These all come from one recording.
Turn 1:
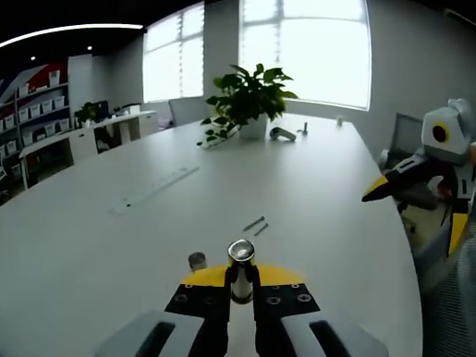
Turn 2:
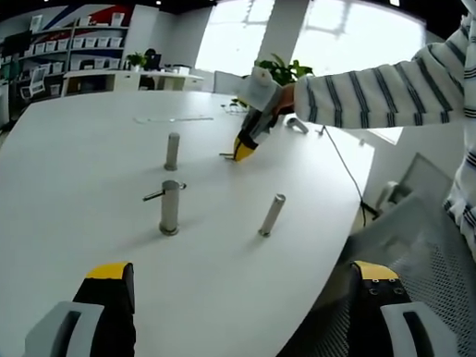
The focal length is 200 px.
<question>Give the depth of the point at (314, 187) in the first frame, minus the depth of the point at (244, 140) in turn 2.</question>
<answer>62 mm</answer>
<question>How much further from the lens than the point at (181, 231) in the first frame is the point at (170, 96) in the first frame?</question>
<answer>2981 mm</answer>
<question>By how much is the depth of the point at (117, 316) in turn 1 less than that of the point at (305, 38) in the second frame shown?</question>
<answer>2001 mm</answer>
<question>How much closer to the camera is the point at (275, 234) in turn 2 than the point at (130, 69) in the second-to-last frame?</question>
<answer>3287 mm</answer>
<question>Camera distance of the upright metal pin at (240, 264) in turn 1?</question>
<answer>94 mm</answer>
